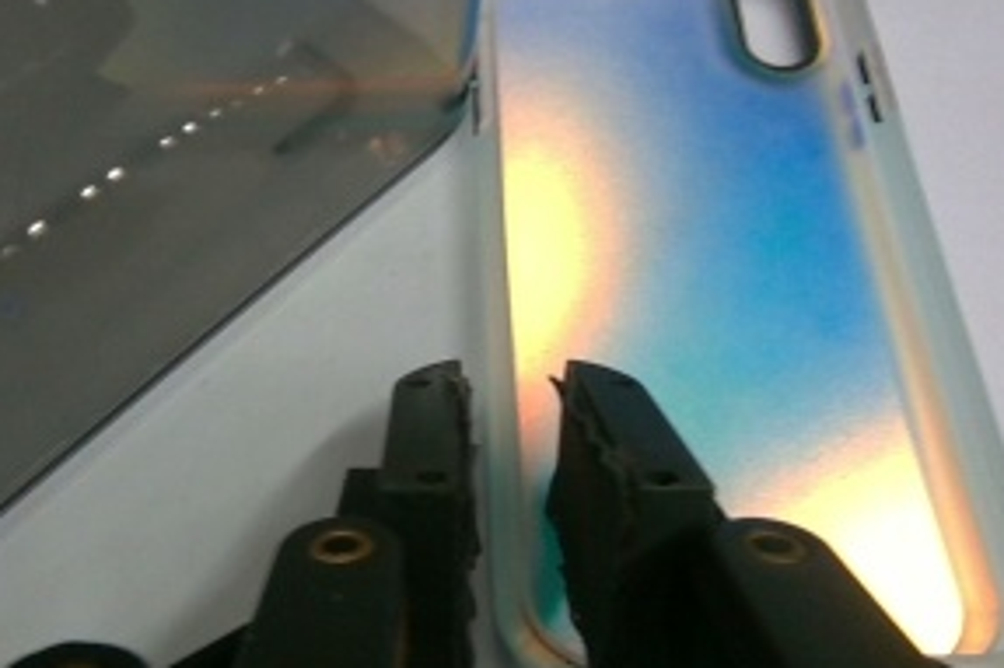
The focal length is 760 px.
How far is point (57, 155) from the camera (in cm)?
13.4
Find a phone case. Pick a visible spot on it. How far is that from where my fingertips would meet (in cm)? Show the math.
Where the fingertips would meet: at (505, 453), depth ≈ 11.4 cm
Phone case: at (725, 271), depth ≈ 13.0 cm
Ahead = object depth − fingertip depth = 13.0 − 11.4 = 1.6 cm
Right of the fingertips ≈ 3.9 cm
Down from the fingertips ≈ -3.0 cm
Straight-line distance = √(ahead² + right² + down²) = √(1.6² + 3.9² + (-3.0)²) = 5.2 cm
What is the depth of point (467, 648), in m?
0.080
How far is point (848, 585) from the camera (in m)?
0.062
